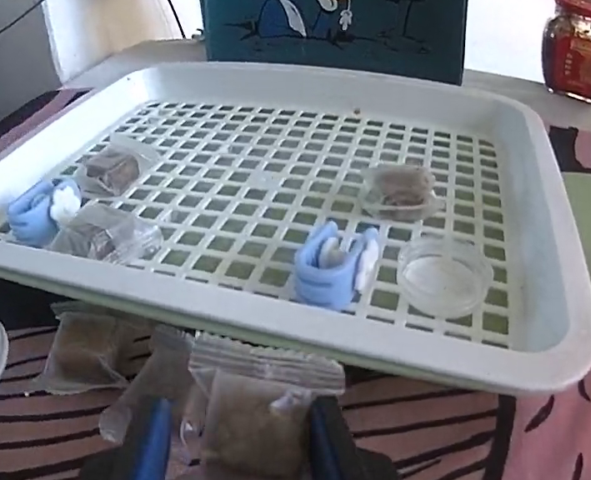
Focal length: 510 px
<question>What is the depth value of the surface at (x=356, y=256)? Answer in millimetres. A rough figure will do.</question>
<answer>195</answer>
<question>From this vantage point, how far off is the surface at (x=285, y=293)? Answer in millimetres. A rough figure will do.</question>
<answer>209</answer>
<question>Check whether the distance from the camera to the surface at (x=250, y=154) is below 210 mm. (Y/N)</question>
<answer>N.</answer>
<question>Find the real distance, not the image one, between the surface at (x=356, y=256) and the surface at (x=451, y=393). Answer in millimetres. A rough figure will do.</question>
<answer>64</answer>
